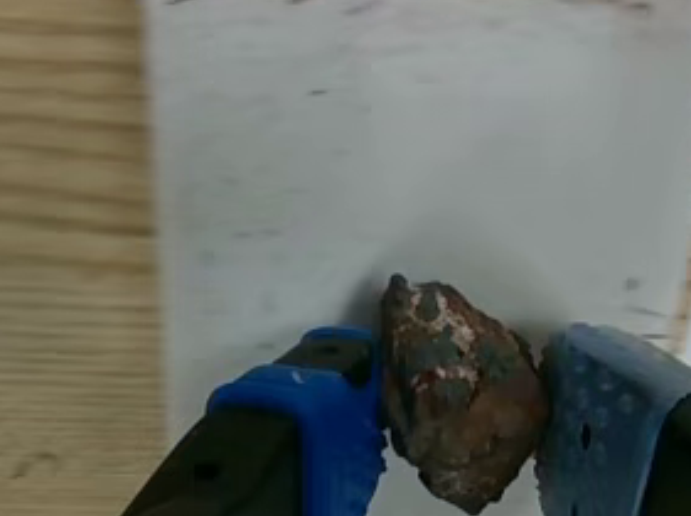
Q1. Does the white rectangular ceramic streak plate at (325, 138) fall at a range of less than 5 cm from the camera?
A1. No

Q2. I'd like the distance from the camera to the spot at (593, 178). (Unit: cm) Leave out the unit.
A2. 10.5

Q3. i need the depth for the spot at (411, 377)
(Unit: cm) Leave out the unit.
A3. 12.4

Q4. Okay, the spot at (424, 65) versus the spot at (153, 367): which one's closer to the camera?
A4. spot at (424, 65)

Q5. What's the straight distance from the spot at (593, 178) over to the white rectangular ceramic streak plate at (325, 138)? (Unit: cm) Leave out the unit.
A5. 2.9

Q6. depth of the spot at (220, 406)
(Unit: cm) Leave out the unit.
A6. 11.2

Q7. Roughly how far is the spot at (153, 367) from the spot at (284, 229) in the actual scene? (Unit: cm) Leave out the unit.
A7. 3.3

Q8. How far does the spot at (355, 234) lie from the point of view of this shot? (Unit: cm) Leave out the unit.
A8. 10.8

